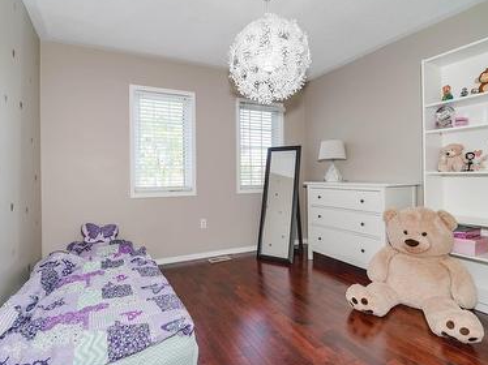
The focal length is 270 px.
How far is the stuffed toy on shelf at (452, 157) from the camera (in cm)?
230.7
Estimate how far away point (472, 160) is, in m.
2.236
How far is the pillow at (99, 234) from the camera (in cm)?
284.6
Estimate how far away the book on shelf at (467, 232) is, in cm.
218.2
